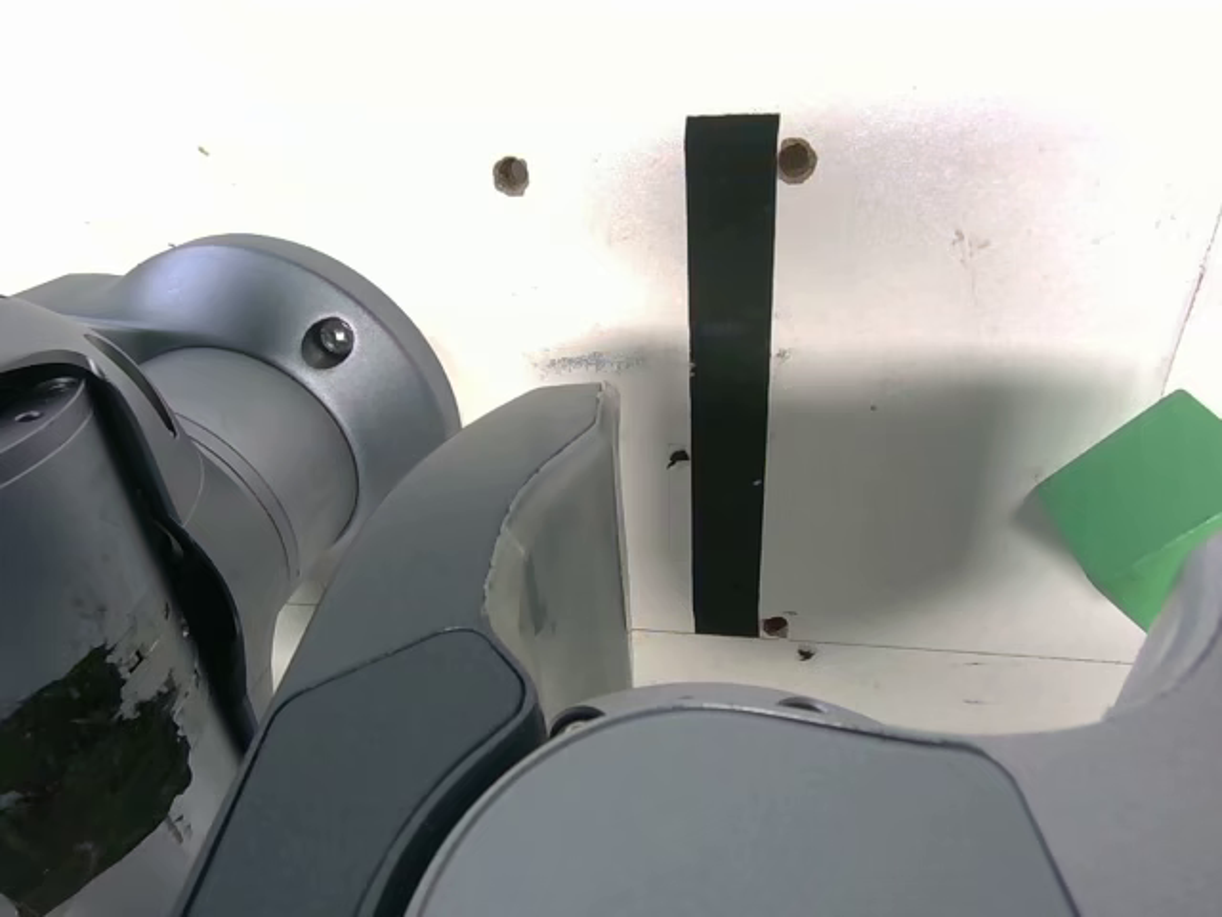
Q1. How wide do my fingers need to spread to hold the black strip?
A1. 1.9 centimetres

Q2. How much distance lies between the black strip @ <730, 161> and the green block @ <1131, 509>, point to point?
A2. 11.8 centimetres

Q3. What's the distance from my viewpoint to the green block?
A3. 16.4 centimetres

